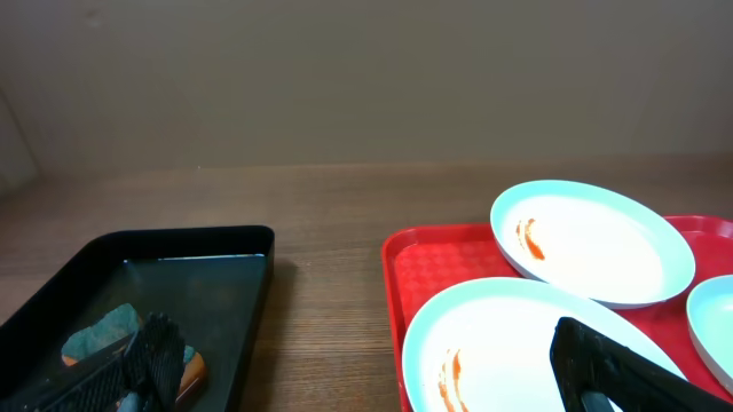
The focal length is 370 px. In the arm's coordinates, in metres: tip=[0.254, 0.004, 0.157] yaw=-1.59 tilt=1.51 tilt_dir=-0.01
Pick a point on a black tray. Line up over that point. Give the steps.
Black tray: at (189, 274)
Where the gripper would land: below the picture
Offset right in the picture ≈ -0.183 m
Offset up in the picture ≈ 0.223 m
Picture right, in the arm's axes = (cos(yaw), sin(yaw)) = (cos(-1.59), sin(-1.59)) = (-0.019, -1.000)
Picture up, in the arm's axes = (-sin(yaw), cos(yaw)) = (1.000, -0.019)
Move = offset right * picture right + offset up * picture up = -0.183 * (-0.019, -1.000) + 0.223 * (1.000, -0.019) = (0.226, 0.179) m
New position = tip + move = (0.254, 0.004) + (0.226, 0.179) = (0.480, 0.183) m
Distance to move = sqrt(0.226^2 + 0.179^2) = 0.288 m
Lined up to begin with (within 0.02 m)? 0.288 >= 0.02, so no
